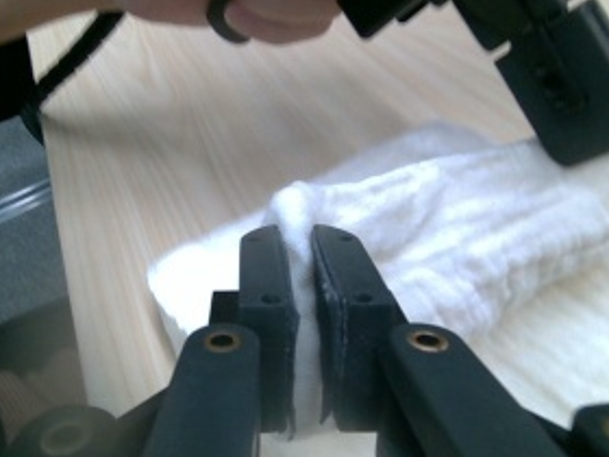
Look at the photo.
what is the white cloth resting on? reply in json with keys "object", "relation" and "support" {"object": "white cloth", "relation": "on", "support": "light wood-grain table"}
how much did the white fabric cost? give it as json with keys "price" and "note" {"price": null, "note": "can't tell the price from a photo"}
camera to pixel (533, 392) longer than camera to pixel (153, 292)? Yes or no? No.
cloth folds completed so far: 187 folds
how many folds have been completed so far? 187 folds
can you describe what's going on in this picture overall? a black two-jawed gripper is pinching a fold of soft white cloth over a light wood-grain surface. another dark mechanical part pokes in at the upper right, and part of a person's hand shows along the top edge. a grey floor is visible off to the left.
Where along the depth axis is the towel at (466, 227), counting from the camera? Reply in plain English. 14 cm.
